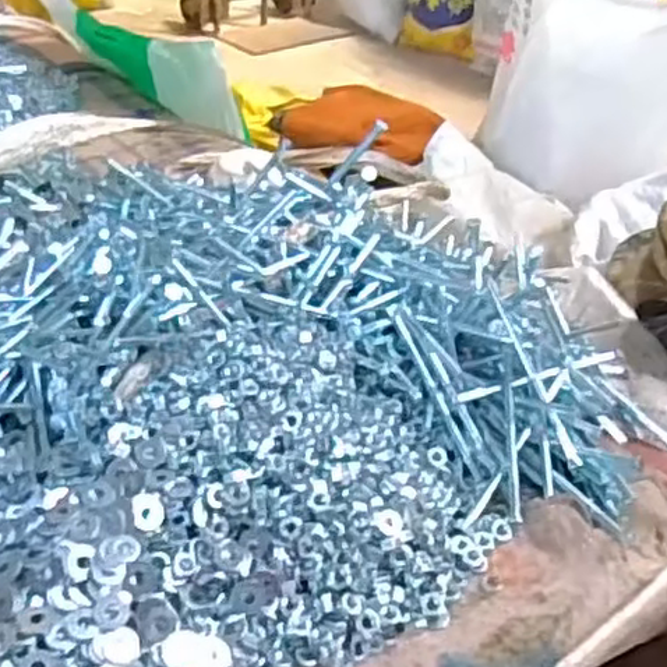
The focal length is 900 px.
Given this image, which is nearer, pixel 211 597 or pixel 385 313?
pixel 211 597

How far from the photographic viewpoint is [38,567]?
504 millimetres

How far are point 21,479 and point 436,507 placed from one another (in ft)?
0.86

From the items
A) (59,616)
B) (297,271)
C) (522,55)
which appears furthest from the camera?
(522,55)

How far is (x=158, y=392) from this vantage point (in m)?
0.60

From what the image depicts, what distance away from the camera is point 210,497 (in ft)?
1.79

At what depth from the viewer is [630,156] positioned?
4.273ft

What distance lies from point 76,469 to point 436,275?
1.011 ft

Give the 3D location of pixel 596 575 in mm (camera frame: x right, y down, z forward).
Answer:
(160, 146, 553)

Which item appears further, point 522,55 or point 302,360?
point 522,55

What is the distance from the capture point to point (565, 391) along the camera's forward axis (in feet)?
2.12

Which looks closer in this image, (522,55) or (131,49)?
(131,49)

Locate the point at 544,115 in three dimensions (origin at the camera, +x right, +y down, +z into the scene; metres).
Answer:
(0.320, -0.330, 1.333)

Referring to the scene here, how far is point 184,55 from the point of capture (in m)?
1.12

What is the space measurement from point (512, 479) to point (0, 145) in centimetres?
56.1

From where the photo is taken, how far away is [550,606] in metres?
0.54

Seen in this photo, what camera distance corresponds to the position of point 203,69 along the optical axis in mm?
1116

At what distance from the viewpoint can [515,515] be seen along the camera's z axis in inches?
23.40

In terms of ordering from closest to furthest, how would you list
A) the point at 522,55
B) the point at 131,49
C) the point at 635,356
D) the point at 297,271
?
the point at 297,271 < the point at 635,356 < the point at 131,49 < the point at 522,55

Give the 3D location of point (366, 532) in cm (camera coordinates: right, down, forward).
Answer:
(2.0, 12.0, 55.1)

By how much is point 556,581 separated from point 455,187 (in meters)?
0.82

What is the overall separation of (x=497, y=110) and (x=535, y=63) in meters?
0.12
